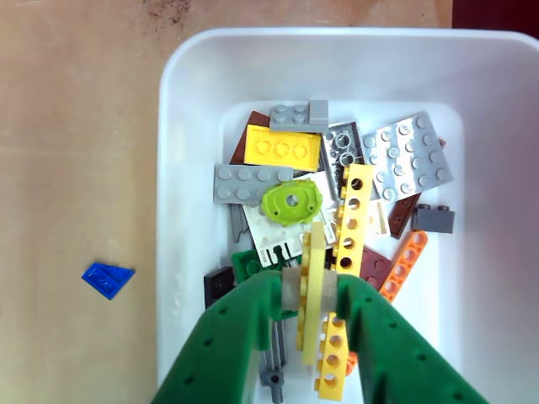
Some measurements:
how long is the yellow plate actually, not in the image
2.1 in.
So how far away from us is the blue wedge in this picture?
It's about 9.4 in away.
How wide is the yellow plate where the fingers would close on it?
The yellow plate: about 0.9 in.
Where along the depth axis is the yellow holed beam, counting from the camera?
Maybe 7.8 in.
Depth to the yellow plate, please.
8.1 in, roughly.
